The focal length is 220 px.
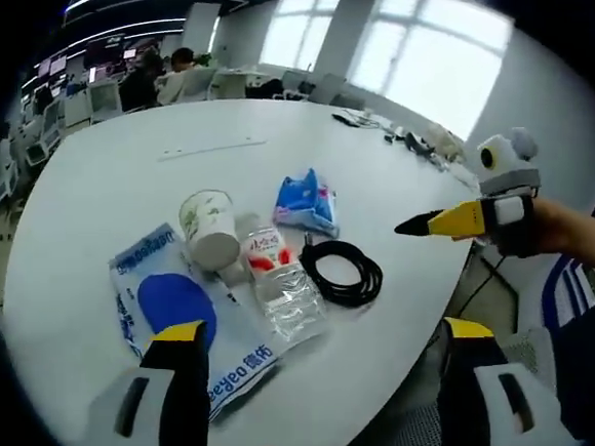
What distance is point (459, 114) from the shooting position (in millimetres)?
1568

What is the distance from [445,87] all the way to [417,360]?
252.8 centimetres

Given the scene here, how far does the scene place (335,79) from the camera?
5.926 ft

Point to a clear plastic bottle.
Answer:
(283, 282)

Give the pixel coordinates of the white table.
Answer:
[101,174]

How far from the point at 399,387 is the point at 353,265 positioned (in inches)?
7.27

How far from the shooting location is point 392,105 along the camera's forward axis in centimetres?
206.6

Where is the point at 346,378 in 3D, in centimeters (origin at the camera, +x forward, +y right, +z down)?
(18.0, 4.7, 16.3)

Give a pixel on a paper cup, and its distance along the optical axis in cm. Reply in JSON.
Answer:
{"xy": [210, 229], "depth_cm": 20.7}

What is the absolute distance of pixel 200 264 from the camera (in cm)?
21.4

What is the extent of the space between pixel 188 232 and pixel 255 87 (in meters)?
2.697

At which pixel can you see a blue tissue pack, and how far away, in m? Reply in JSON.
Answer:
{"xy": [306, 203], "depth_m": 0.356}

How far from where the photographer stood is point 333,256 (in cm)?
31.1

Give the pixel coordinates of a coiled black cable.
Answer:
[345, 272]

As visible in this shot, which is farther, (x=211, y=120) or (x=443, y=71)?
(x=443, y=71)

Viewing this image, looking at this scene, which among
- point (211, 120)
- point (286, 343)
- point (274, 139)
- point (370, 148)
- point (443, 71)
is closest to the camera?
point (286, 343)

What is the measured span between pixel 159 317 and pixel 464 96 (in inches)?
103.44

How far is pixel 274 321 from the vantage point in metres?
0.212

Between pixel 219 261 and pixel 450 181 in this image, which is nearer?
pixel 219 261

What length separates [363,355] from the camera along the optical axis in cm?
20.4

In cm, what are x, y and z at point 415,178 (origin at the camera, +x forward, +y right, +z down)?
(67.1, 41.2, -16.0)

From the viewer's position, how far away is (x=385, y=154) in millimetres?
772
